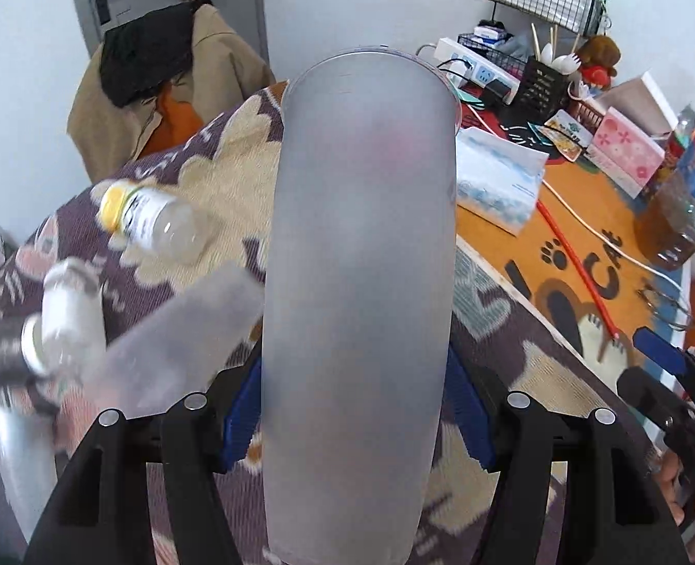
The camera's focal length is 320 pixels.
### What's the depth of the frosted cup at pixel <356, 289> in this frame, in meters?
0.09 meters or so.

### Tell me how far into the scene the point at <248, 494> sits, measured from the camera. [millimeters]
Somewhere near 195 millimeters.

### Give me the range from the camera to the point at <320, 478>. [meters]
0.08 meters, roughly.

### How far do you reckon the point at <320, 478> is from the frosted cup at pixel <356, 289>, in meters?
That's roughly 0.06 meters.

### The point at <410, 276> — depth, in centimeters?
The camera is 9 centimeters from the point at <410, 276>.

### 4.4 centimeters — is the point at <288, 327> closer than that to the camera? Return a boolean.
False

